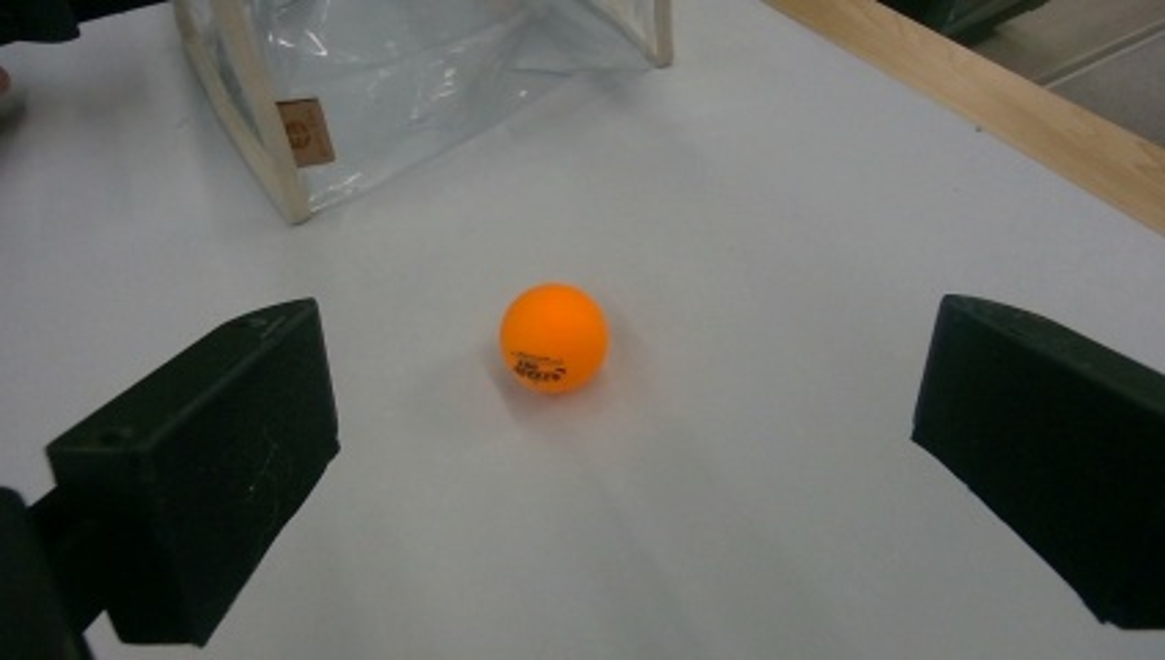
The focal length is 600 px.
the orange ball width (real): 38 millimetres
the orange ball depth: 204 millimetres
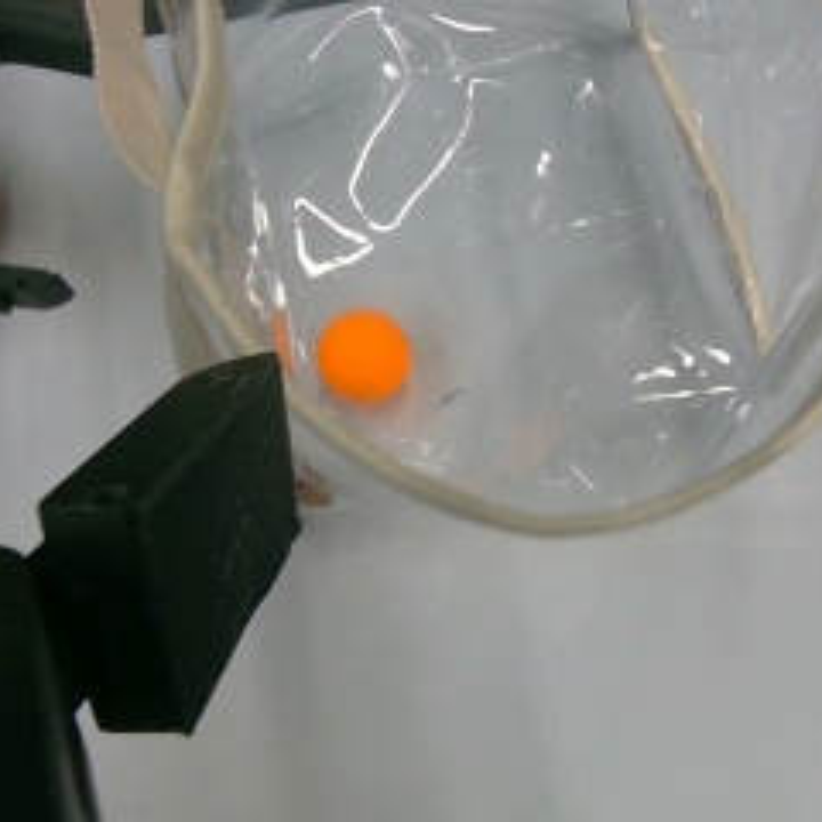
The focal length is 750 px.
the ball width (real): 41 millimetres
the ball depth: 314 millimetres
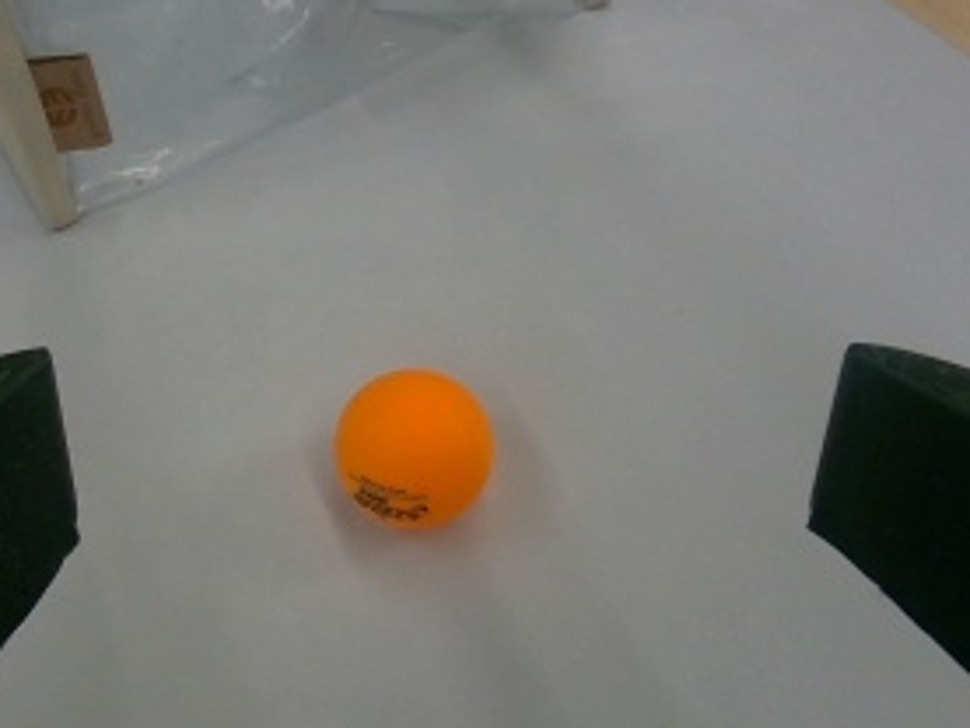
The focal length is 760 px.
the ball depth: 176 millimetres
